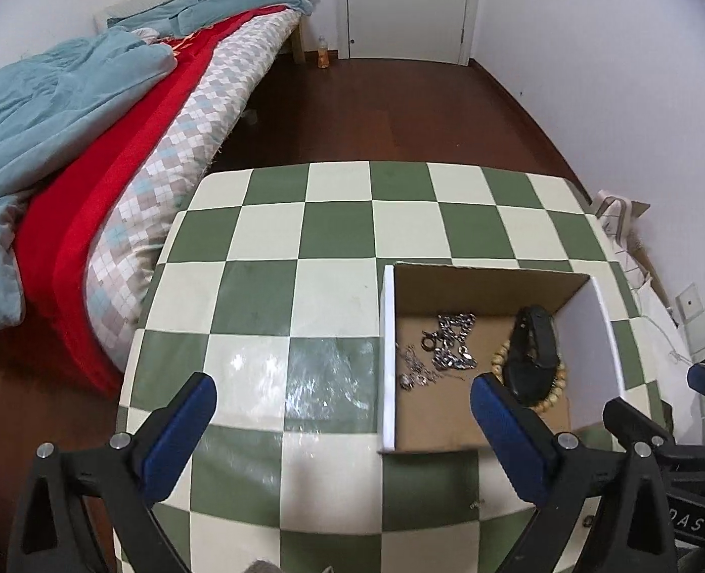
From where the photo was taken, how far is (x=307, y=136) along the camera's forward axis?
119.1 centimetres

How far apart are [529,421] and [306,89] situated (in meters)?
1.820

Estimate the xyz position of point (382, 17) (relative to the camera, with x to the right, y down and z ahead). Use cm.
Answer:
(21.7, -178.4, 148.1)

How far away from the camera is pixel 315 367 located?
24.6cm

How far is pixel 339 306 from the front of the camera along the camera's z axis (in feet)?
0.902

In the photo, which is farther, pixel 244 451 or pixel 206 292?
pixel 206 292

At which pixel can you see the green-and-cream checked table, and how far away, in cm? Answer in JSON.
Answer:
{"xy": [289, 224], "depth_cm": 32.5}

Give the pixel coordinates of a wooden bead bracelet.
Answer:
(555, 389)

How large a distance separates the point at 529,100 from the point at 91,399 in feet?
7.167

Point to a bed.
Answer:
(87, 153)

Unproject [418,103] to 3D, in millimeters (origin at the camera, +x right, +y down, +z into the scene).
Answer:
(344, -928, 1361)

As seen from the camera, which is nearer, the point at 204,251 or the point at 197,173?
the point at 204,251

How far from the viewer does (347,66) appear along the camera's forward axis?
1680 millimetres

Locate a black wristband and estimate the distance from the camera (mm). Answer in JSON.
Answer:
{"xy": [532, 351], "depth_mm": 203}

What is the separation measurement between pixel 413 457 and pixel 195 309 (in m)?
0.235

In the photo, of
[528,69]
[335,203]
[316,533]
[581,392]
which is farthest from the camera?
[528,69]

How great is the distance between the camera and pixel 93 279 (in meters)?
0.269

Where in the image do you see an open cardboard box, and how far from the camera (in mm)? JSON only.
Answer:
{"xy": [390, 346], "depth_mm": 180}

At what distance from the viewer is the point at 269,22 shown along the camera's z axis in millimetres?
908

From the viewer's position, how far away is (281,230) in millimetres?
321

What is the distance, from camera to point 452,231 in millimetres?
318

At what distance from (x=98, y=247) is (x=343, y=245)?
30.1 cm
